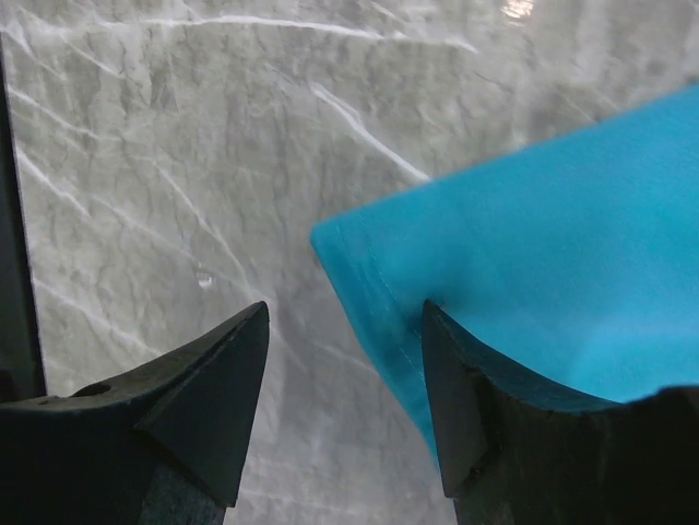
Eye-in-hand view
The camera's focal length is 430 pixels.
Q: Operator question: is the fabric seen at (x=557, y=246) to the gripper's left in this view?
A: No
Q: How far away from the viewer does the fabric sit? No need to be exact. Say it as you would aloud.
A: Six inches
